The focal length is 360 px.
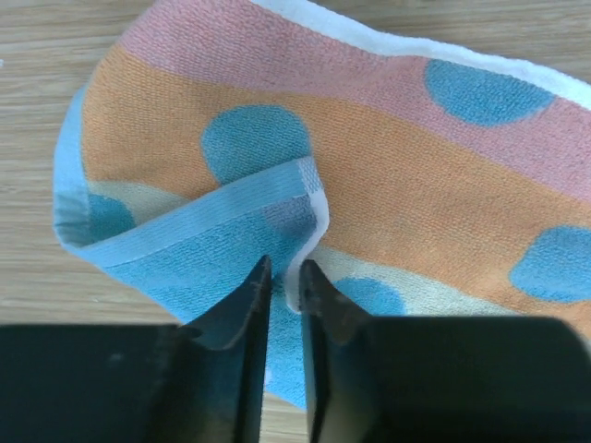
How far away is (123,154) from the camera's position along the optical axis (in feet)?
0.501

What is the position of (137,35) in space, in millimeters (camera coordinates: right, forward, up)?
(-57, 129, 68)

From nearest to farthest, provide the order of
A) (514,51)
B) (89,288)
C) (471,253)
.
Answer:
(514,51)
(471,253)
(89,288)

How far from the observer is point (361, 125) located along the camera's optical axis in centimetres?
14.1

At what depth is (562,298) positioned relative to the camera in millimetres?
157

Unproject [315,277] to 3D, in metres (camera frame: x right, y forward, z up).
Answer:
(0.006, 0.121, -0.018)

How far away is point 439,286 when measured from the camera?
0.534ft

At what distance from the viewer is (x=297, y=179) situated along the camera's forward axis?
0.466ft

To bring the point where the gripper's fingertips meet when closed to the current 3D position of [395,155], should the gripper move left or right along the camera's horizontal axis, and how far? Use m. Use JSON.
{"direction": "right", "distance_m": 0.043}

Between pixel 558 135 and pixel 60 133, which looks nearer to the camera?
pixel 558 135

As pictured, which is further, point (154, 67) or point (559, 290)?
point (559, 290)

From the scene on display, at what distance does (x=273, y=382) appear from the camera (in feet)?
0.603

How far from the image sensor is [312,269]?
128 mm

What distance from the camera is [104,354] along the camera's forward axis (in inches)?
1.26

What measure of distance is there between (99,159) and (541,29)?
17.5 centimetres

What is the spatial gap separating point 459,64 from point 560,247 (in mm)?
85

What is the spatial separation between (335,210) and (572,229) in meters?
0.095

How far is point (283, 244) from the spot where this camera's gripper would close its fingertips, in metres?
0.011

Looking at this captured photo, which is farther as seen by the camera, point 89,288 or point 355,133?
point 89,288

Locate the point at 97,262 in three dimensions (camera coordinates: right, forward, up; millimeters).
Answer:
(-87, 158, -17)

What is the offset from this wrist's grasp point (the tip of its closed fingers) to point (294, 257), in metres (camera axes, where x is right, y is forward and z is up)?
(0.002, 0.005, 0.004)

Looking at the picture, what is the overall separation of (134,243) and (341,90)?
0.347 ft

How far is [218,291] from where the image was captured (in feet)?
0.538

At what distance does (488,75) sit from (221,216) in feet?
0.369

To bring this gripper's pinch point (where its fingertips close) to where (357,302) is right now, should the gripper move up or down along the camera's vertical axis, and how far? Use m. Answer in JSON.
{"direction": "down", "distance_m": 0.019}

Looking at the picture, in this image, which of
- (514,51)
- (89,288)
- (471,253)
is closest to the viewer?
(514,51)
